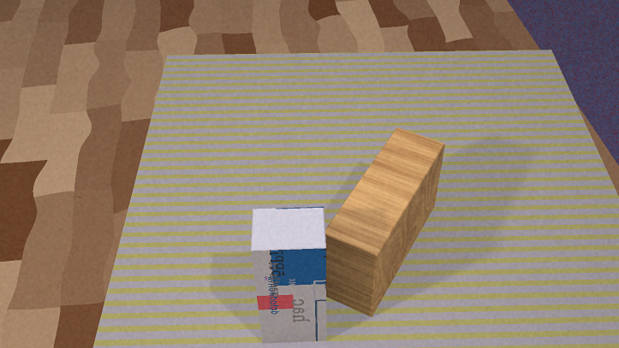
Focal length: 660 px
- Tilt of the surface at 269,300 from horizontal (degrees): 90°
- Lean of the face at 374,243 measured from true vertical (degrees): 90°
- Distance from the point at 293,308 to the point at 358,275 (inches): 2.1 inches
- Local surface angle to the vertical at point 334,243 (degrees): 1°
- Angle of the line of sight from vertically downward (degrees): 45°
